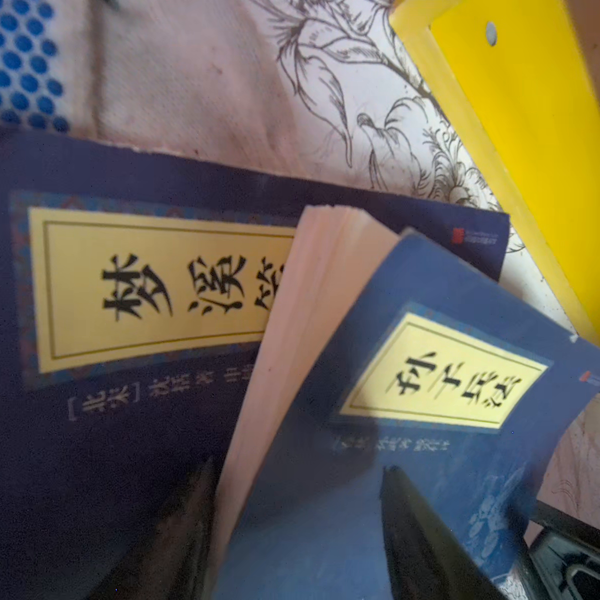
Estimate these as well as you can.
Compute the distance along the gripper's forward axis from the finger tips to the book at (x=432, y=415). Report lengths in millimeters. A rough figure will do.
16 mm.
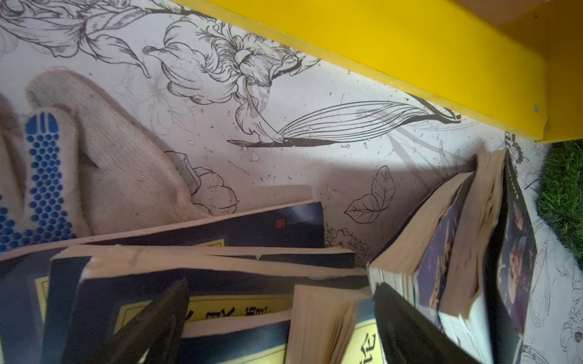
Compute the distance along the gripper's forward axis from the finger tips to the beige glove at (x=110, y=158). Report lengths in millimeters. A rough figure will do.
59 mm.
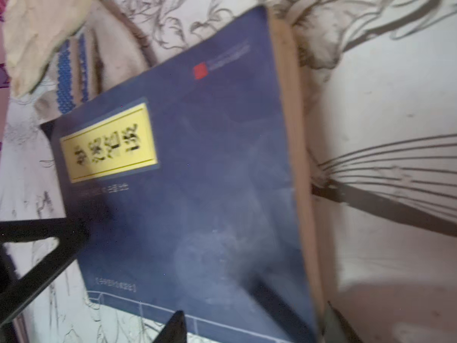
Compute the distance along the gripper's forward axis from the finger tips to the navy book at (x=196, y=194). Report lengths in millimeters. A rough figure will do.
47 mm.
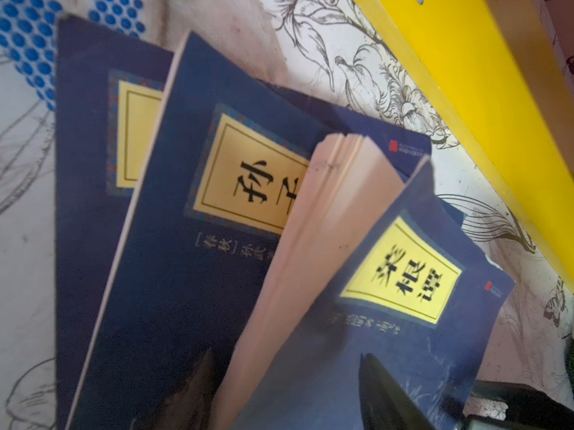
Compute the distance along the gripper's forward axis from the finger tips to the blue-dotted cloth at (x=25, y=29). Report lengths in millimeters. A rough figure will do.
33 mm.
